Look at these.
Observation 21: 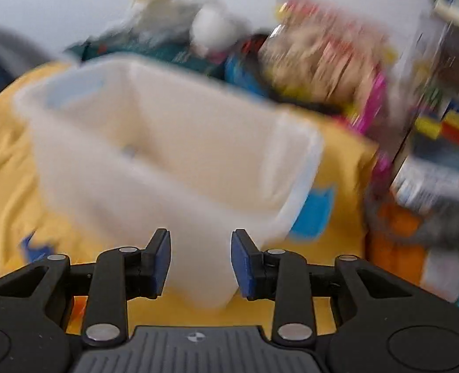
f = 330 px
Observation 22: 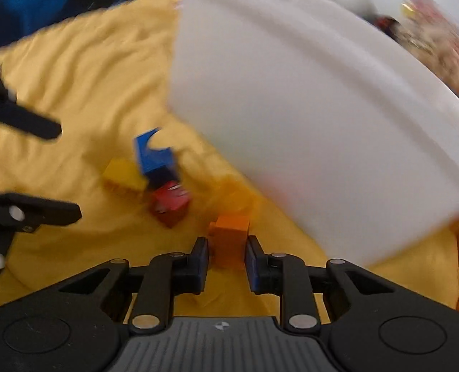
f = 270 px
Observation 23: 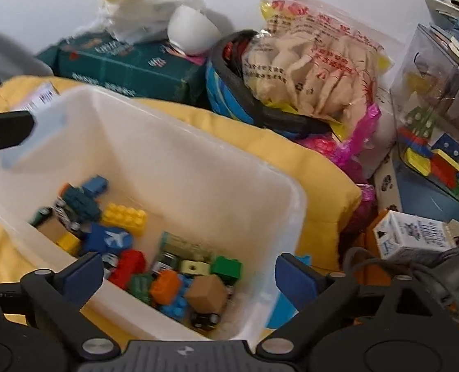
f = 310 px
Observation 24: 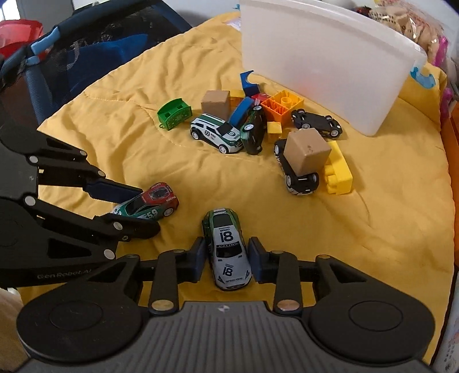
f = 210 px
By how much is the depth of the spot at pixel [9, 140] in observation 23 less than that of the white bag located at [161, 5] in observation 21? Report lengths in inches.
17.5

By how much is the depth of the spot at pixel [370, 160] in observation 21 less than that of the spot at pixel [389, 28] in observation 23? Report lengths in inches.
4.2

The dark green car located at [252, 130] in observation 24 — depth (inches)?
8.1

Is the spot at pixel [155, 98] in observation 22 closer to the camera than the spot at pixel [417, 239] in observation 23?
yes

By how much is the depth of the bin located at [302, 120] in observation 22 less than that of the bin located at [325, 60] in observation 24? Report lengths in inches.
1.8

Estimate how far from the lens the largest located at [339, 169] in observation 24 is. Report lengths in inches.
7.2

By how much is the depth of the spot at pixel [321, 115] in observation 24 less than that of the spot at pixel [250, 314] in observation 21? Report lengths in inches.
2.0

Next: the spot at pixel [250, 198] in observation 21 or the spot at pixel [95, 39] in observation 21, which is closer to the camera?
spot at pixel [250, 198] in observation 21

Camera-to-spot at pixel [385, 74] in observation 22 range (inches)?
4.1

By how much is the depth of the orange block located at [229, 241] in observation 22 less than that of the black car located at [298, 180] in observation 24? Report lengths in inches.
2.1

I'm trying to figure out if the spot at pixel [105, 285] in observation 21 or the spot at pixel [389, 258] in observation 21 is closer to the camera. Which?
spot at pixel [105, 285] in observation 21

